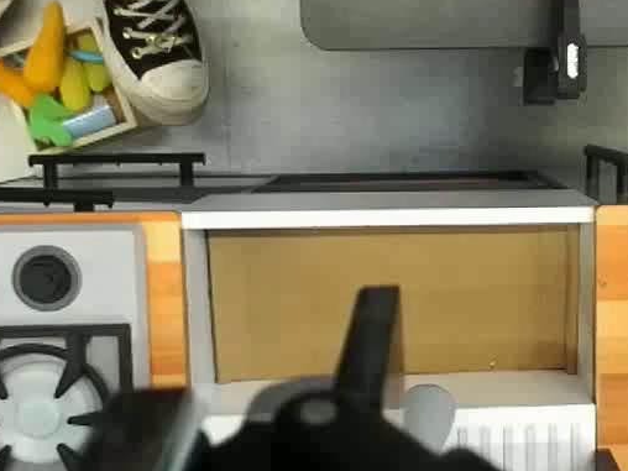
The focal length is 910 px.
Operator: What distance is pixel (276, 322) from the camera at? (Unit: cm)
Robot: Pixel (276, 322) sits about 85.2 centimetres away.
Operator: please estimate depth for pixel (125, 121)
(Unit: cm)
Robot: Close to 122.8 centimetres.
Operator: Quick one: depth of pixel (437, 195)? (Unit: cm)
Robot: It's roughly 80.0 centimetres from the lens.
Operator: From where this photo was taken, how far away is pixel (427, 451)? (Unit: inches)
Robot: Around 3.9 inches.
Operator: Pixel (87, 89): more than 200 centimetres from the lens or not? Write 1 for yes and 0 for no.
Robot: 0
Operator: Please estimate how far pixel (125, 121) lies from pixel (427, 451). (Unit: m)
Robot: Roughly 1.168 metres in a straight line.
